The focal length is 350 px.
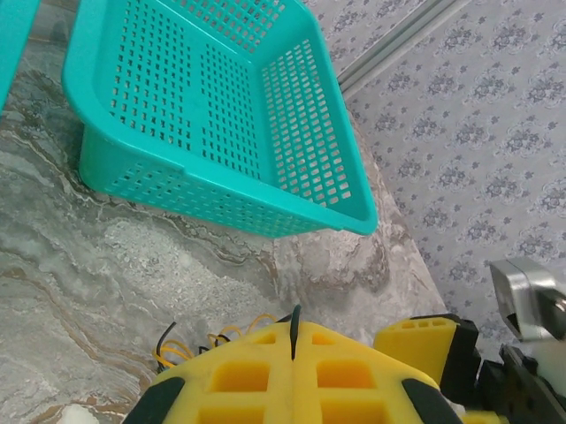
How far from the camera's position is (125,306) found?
23.4cm

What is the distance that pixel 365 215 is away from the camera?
1.040 feet

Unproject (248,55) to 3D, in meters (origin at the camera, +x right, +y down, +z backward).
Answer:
(-0.054, -0.222, -0.487)

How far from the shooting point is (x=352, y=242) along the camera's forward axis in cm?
48.4

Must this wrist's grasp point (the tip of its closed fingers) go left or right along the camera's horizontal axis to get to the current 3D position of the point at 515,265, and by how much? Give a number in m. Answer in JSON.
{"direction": "right", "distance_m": 0.138}

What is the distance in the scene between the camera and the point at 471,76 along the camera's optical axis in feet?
2.12

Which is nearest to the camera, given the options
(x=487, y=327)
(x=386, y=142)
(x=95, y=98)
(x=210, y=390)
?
(x=210, y=390)

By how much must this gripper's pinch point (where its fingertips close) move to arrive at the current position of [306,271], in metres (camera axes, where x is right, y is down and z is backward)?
(0.020, 0.031, -0.293)

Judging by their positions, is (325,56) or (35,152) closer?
(35,152)

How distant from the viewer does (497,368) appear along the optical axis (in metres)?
0.24

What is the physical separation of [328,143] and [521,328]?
247mm

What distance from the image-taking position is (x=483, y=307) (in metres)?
0.65

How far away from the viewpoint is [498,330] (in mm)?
633

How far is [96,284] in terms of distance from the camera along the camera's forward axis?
8.94 inches

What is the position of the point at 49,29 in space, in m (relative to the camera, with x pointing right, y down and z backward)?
(-0.201, -0.155, -0.290)

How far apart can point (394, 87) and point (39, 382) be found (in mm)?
753

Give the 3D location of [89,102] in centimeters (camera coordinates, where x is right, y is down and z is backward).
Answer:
(-9.2, -5.1, -16.0)

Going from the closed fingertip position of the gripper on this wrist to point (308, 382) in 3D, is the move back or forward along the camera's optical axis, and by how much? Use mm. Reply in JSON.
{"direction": "back", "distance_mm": 31}

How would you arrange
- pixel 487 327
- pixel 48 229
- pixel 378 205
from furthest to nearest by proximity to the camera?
1. pixel 487 327
2. pixel 378 205
3. pixel 48 229

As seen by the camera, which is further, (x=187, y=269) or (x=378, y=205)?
(x=378, y=205)

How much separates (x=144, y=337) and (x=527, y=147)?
2.158ft

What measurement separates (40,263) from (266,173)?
24.7 cm

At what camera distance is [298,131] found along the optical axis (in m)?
0.41

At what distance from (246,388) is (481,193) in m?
0.69

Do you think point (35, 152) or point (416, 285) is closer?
point (35, 152)

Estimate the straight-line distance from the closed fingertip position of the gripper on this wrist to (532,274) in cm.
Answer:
17.0

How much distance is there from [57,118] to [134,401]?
0.21 meters
